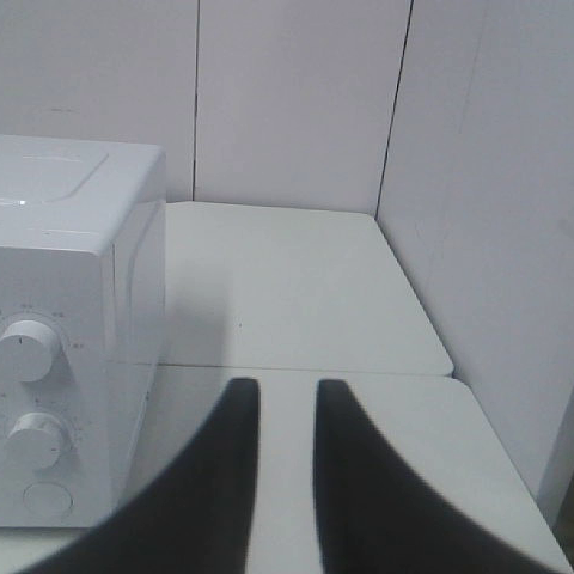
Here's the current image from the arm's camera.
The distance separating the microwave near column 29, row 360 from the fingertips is 309 mm.
